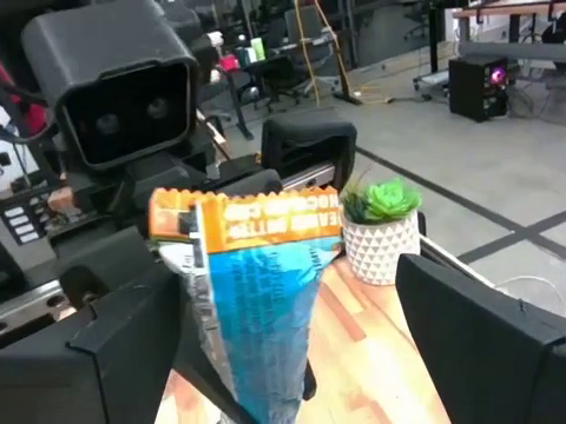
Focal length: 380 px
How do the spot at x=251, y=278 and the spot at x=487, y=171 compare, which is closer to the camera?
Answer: The spot at x=251, y=278.
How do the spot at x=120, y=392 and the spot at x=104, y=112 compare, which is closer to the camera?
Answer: The spot at x=120, y=392.
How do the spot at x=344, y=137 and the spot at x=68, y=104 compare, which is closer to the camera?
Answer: The spot at x=68, y=104.
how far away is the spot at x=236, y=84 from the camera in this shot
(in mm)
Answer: 4623 mm.
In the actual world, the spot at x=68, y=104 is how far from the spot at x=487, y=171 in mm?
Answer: 2859 mm.
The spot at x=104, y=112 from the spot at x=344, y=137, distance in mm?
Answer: 103 mm.
